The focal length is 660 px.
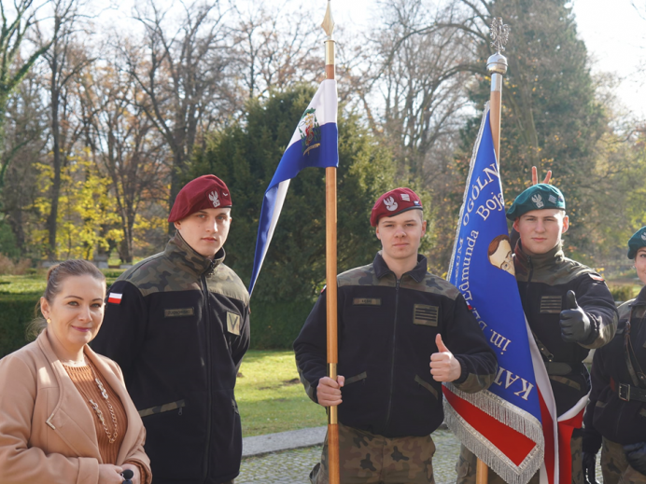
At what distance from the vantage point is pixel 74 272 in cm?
253

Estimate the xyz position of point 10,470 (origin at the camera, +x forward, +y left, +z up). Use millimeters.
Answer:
(2169, 1030, -754)

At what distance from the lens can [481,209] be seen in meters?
4.07

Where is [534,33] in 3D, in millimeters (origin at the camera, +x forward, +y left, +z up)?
(21624, -6839, 6768)

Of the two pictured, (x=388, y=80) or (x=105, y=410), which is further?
(x=388, y=80)

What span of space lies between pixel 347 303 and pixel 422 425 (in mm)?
715

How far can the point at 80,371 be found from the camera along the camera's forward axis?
2.55 m

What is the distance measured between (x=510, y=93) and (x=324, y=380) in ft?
59.8

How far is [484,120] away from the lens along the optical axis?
4.22 m

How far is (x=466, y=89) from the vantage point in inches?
1094

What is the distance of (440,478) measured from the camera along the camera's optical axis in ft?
19.4

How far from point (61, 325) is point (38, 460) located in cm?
50

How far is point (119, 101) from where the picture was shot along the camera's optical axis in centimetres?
3268

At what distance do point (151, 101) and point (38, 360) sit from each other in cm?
2874

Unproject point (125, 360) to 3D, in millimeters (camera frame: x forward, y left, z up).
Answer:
(3119, 933, -560)

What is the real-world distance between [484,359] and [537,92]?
822 inches

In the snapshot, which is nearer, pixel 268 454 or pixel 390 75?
pixel 268 454

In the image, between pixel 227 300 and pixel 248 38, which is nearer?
pixel 227 300

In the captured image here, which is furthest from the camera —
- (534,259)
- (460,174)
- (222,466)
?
(460,174)

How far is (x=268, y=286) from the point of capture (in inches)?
544

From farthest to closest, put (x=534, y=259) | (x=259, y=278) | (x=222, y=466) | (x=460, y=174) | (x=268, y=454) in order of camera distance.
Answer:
(x=460, y=174) > (x=259, y=278) > (x=268, y=454) > (x=534, y=259) > (x=222, y=466)

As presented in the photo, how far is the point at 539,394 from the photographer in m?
3.71

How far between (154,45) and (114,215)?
31.7ft
